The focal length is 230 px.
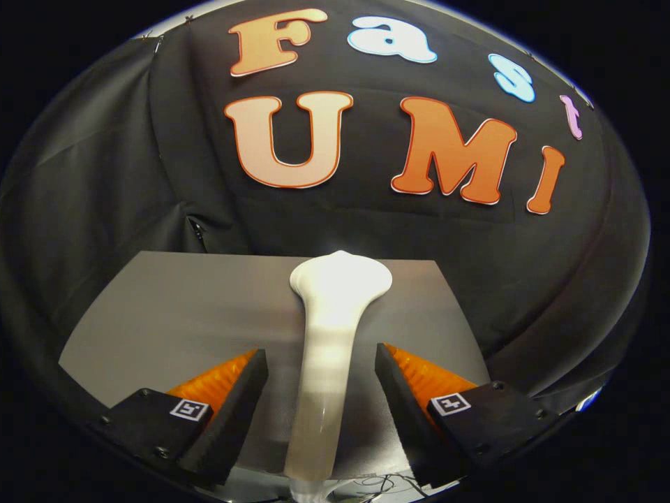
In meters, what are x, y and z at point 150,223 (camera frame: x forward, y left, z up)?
(0.542, 0.576, 0.109)

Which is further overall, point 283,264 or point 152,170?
point 152,170

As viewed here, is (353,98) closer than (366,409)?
No

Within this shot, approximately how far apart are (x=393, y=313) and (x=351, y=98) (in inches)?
22.68

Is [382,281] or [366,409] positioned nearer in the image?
[366,409]

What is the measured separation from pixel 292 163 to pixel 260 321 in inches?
20.58

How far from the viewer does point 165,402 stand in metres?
0.053

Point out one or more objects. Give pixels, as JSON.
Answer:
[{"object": "thin dark cable", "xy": [381, 482]}, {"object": "white garment steamer", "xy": [340, 281]}]

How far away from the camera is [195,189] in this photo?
2.089 feet

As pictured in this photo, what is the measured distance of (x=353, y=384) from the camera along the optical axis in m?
0.166

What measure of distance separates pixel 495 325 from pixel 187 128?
5.158 feet

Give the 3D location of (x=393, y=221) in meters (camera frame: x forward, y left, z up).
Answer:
(0.679, -0.181, 0.105)

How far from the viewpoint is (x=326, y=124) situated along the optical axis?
0.514m

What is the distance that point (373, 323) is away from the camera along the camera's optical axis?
22.6 cm

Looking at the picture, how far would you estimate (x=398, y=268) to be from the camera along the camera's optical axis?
0.312 m

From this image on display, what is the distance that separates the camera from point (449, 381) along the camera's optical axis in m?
0.087

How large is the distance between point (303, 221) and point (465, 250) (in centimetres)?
56.4

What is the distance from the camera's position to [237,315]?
22.7 centimetres
